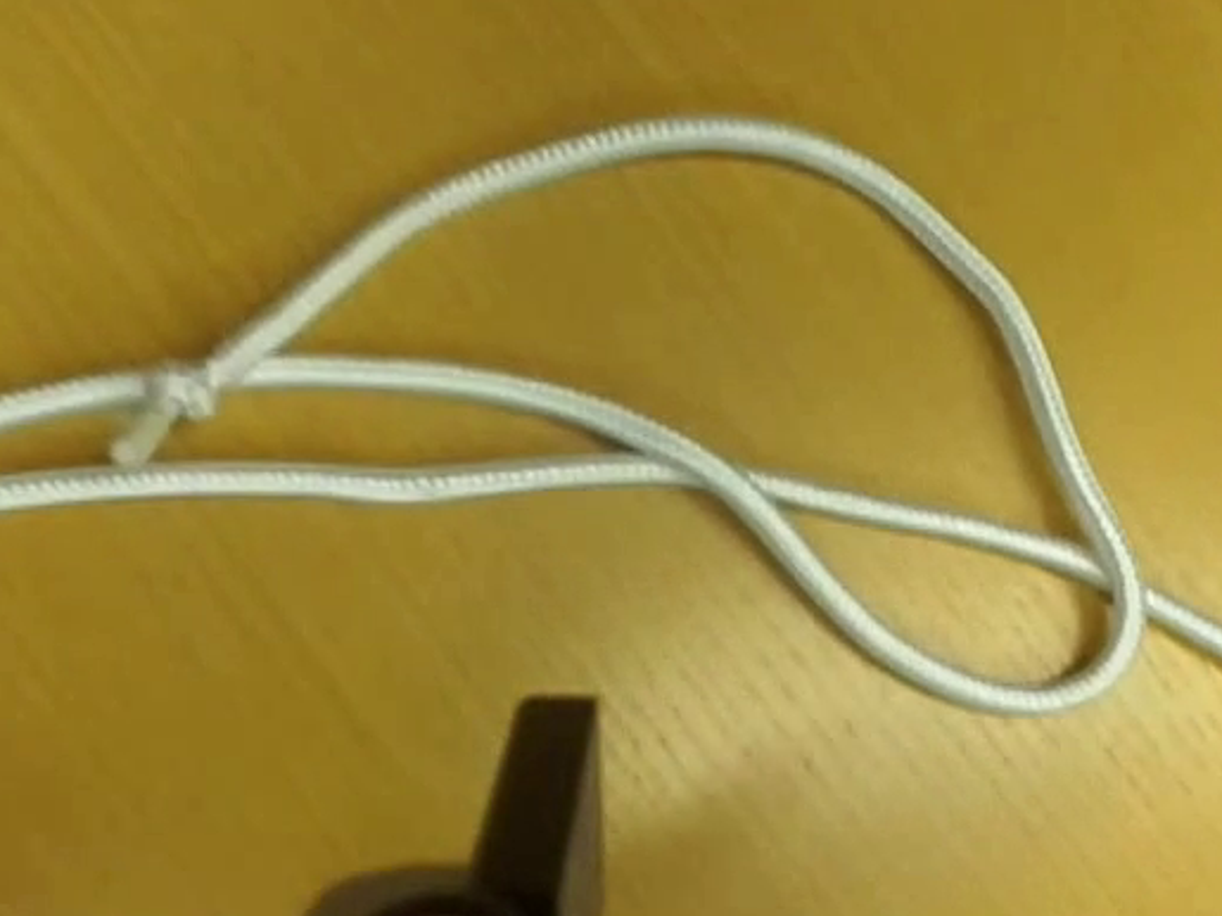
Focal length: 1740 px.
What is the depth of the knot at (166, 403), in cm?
32.2
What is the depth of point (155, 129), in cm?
31.8
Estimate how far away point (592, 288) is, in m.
0.330
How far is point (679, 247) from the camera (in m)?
0.334
